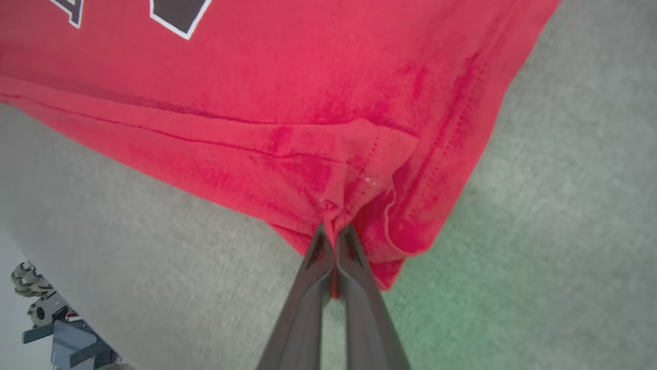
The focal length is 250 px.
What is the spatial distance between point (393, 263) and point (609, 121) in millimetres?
111

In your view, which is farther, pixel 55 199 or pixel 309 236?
pixel 55 199

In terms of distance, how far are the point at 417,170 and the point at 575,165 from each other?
68 mm

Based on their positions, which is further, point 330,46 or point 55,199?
point 55,199

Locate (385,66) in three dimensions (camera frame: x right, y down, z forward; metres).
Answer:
(0.025, -0.049, 0.108)

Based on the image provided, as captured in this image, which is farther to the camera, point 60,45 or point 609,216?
point 60,45

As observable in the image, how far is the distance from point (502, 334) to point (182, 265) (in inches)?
6.41

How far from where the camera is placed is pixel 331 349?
4.80 inches

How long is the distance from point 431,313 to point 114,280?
188 millimetres

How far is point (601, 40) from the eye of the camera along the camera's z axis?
106 mm

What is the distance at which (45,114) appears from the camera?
0.156 metres

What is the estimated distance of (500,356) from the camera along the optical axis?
108 mm

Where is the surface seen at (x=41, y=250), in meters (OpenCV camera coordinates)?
(-0.209, 0.050, 0.175)

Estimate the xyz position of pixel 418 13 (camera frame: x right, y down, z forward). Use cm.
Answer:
(3.7, -6.8, 10.1)

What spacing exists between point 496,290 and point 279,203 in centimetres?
10.4

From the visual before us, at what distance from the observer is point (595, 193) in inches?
4.07

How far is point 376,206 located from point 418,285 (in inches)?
1.67

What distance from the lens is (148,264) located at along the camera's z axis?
148 millimetres

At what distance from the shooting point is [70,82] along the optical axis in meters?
0.154

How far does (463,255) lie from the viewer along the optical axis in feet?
0.365

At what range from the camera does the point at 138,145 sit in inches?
5.47
